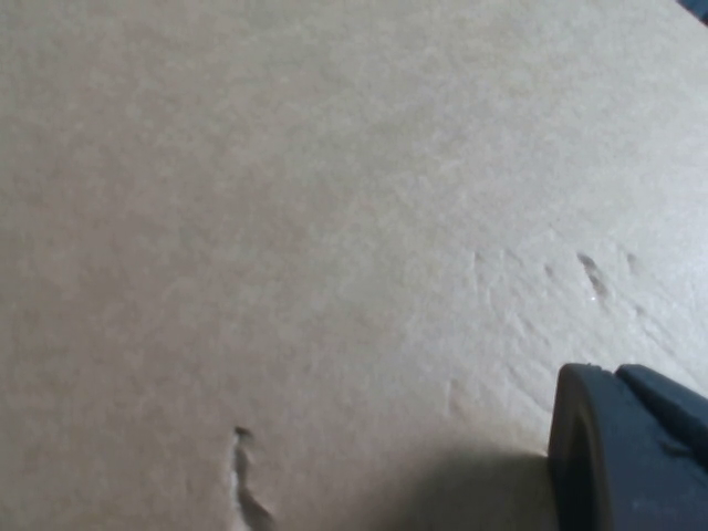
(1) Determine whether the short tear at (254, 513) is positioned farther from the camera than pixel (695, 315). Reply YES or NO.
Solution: NO.
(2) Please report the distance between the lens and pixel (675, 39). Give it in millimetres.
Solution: 226
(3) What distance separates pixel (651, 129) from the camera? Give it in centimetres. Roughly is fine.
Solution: 19
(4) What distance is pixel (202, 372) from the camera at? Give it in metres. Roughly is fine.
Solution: 0.10
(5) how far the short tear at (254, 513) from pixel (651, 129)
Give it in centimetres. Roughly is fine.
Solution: 16
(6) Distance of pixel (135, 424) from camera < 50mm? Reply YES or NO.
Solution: NO.
